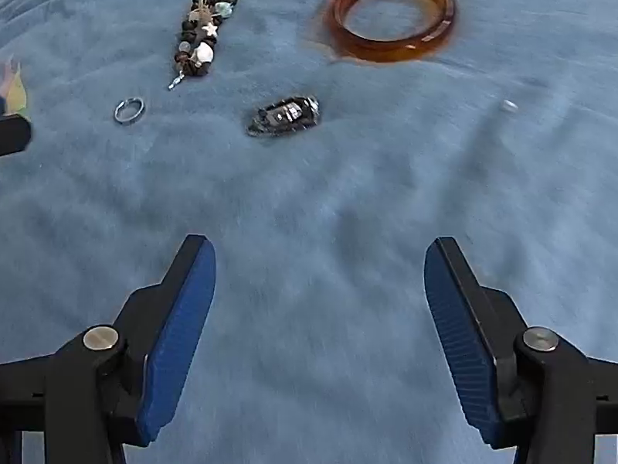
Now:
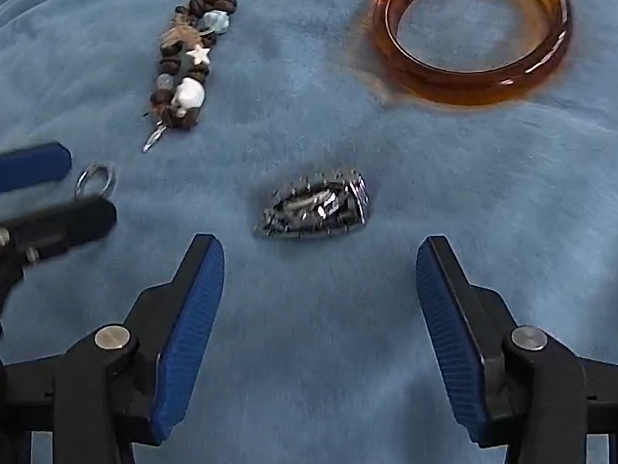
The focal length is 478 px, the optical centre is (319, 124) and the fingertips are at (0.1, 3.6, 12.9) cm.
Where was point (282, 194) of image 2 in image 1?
[265, 106]
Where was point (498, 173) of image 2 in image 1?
[396, 93]
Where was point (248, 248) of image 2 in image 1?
[241, 143]
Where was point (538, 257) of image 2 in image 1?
[417, 137]
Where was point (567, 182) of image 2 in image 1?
[437, 98]
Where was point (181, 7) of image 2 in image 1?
out of view
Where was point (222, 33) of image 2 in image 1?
[227, 17]
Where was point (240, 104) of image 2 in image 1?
[239, 60]
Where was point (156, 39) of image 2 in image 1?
[177, 19]
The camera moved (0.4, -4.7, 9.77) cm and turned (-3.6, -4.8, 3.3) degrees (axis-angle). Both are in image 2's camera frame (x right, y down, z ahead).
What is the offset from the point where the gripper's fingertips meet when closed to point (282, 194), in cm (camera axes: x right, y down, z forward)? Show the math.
Same point in image 1: (265, 106)
Lens distortion: small
Corrected for the turn = (265, 106) rotated by (3.6, 4.8, -3.3) degrees = (303, 78)
Disparity in y = 78 - 194 = -116 px
Pixels from centre = 78 - 124 = -46 px
Depth = (focal length * move down - pixels from centre * move ahead) / disparity = (478 * (-4.7) - (-46) * 9.77) / (-116) = (-2246.6 - (-449.42)) / (-116) = -1797.18 / (-116) = 15.5 cm
Right of the camera = (x - centre x) * depth / focal length = (282 - 319) * 15.5 / 478 = -1.2 cm
Down from the camera = (y - centre y) * depth / focal length = (194 - 124) * 15.5 / 478 = 2.3 cm
From the fingertips = (right, down, depth) - fingertips = (-1.2, 2.3, 15.5) - (0.1, 3.6, 12.9) = (-1.3, -1.3, 2.6) cm
Is that point where the fingertips would close? no
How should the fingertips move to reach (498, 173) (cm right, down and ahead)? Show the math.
Same point in image 1: (396, 93)
Lens distortion: small
Corrected for the turn = (396, 93) rotated by (3.6, 4.8, -3.3) degrees = (436, 56)
Disparity in y = 56 - 173 = -117 px
Pixels from centre = 56 - 124 = -68 px
Depth = (focal length * move down - pixels from centre * move ahead) / disparity = (478 * (-4.7) - (-68) * 9.77) / (-117) = (-2246.6 - (-664.36)) / (-117) = -1582.24 / (-117) = 13.5 cm
Right of the camera ≈ 5.4 cm
Down from the camera ≈ 1.5 cm
From the fingertips = (right, down, depth) - fingertips = (5.4, 1.5, 13.5) - (0.1, 3.6, 12.9) = (5.3, -2.1, 0.6) cm
Is that point where the fingertips would close? no
